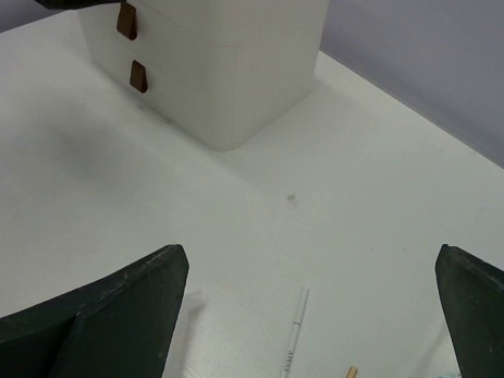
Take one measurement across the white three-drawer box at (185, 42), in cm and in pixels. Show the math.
True span ≈ 30.3 cm
Endpoints: (86, 42), (319, 42)
Span in the image = 319 - 86 = 233 px
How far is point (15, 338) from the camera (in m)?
0.068
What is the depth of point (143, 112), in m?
0.548
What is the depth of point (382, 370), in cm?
39.9
